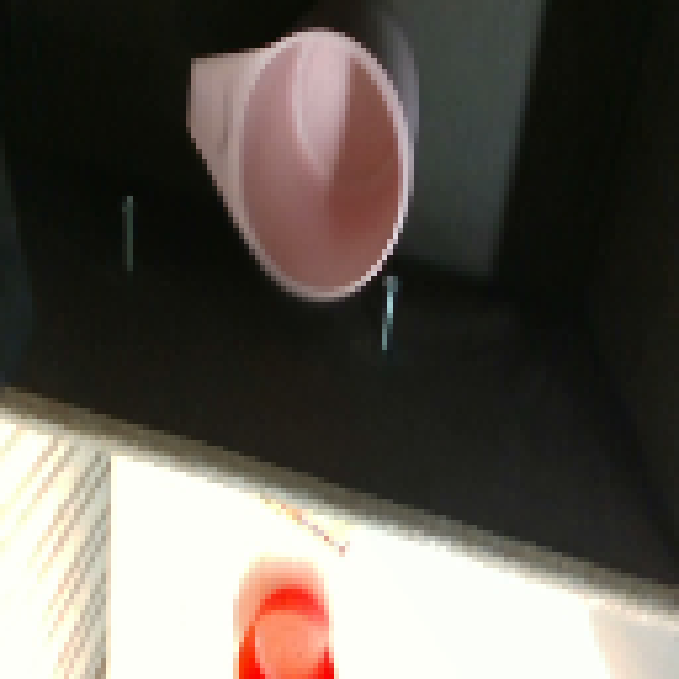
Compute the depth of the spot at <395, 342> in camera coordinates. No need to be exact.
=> Approximately 31 centimetres.
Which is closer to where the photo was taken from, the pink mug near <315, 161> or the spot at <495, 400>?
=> The spot at <495, 400>.
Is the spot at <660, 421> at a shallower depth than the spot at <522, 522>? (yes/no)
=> No.
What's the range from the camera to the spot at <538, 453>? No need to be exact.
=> Approximately 27 centimetres.
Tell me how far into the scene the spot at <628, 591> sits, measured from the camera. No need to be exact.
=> Approximately 22 centimetres.
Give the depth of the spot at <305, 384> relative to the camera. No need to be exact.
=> Approximately 27 centimetres.
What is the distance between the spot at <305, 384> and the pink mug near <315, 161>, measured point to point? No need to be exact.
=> Approximately 14 centimetres.
